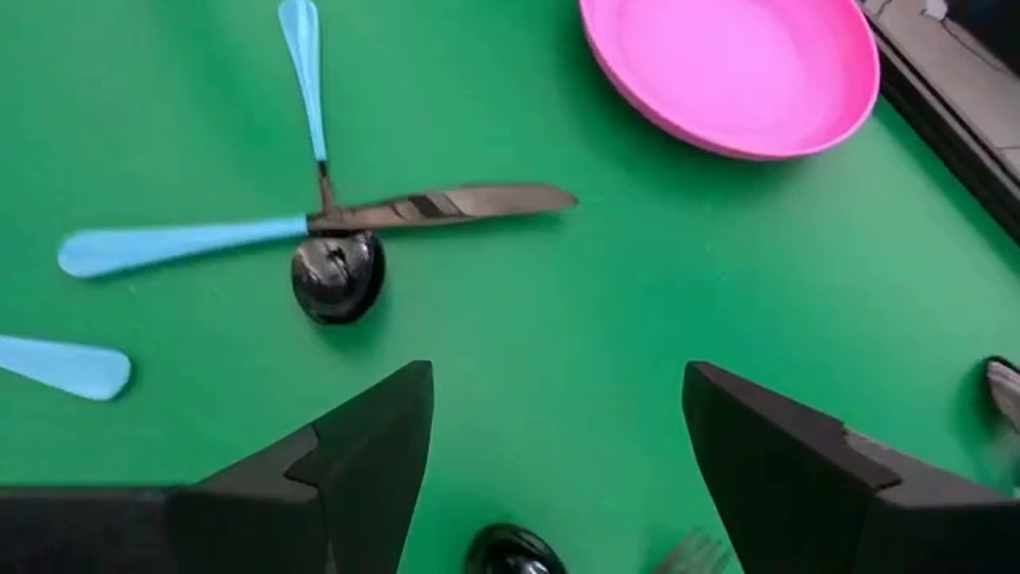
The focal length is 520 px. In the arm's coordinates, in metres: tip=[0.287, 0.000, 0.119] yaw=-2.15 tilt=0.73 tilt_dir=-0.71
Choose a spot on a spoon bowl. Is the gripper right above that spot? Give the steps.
Spoon bowl: pixel (337, 275)
Where the gripper would land: (501, 435)
Offset right in the image: about -0.072 m
Offset up in the image: about 0.059 m
Image right, in the arm's axes = (cos(yaw), sin(yaw)) = (cos(-2.15), sin(-2.15)) = (-0.547, -0.837)
Image up, in the arm's axes = (-sin(yaw), cos(yaw)) = (0.837, -0.547)
Move = offset right * image right + offset up * image up = -0.072 * (-0.547, -0.837) + 0.059 * (0.837, -0.547) = (0.089, 0.028) m
Target = tip + move = (0.287, 0.000) + (0.089, 0.028) = (0.376, 0.028) m
Length of the move = sqrt(0.089^2 + 0.028^2) = 0.093 m
Lined up (within 0.02 m)? 0.093 >= 0.02, so no
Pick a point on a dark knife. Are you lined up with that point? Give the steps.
Dark knife: pixel (447, 203)
Where the gripper would land: (501, 435)
Offset right in the image: about -0.030 m
Offset up in the image: about 0.107 m
Image right, in the arm's axes = (cos(yaw), sin(yaw)) = (cos(-2.15), sin(-2.15)) = (-0.547, -0.837)
Image up, in the arm's axes = (-sin(yaw), cos(yaw)) = (0.837, -0.547)
Move = offset right * image right + offset up * image up = -0.030 * (-0.547, -0.837) + 0.107 * (0.837, -0.547) = (0.106, -0.033) m
Target = tip + move = (0.287, 0.000) + (0.106, -0.033) = (0.393, -0.033) m
Length of the move = sqrt(0.106^2 + (-0.033)^2) = 0.111 m
Lined up (within 0.02 m)? 0.111 >= 0.02, so no
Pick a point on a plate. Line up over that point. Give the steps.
Plate: pixel (733, 72)
Where the gripper would land: (501, 435)
Offset right in the image: about 0.146 m
Offset up in the image: about 0.226 m
Image right, in the arm's axes = (cos(yaw), sin(yaw)) = (cos(-2.15), sin(-2.15)) = (-0.547, -0.837)
Image up, in the arm's axes = (-sin(yaw), cos(yaw)) = (0.837, -0.547)
Move = offset right * image right + offset up * image up = 0.146 * (-0.547, -0.837) + 0.226 * (0.837, -0.547) = (0.109, -0.246) m
Target = tip + move = (0.287, 0.000) + (0.109, -0.246) = (0.396, -0.246) m
Length of the move = sqrt(0.109^2 + (-0.246)^2) = 0.269 m
Lined up before the move (within 0.02 m)? 0.269 >= 0.02, so no
